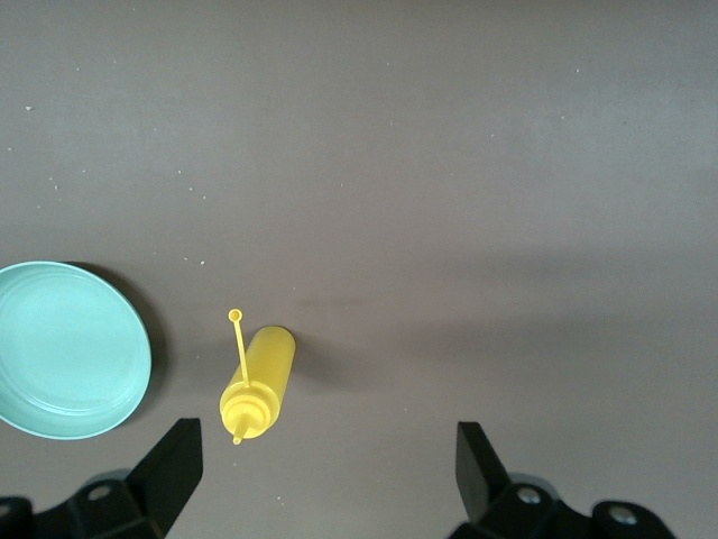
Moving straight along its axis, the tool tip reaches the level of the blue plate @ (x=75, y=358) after 0.307 metres.
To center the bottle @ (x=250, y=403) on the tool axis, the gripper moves 0.073 metres to the left and 0.061 metres down.
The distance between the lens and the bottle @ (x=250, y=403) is 0.334 metres.
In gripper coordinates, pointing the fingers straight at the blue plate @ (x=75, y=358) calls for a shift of 0.302 metres to the left and 0.072 metres down.
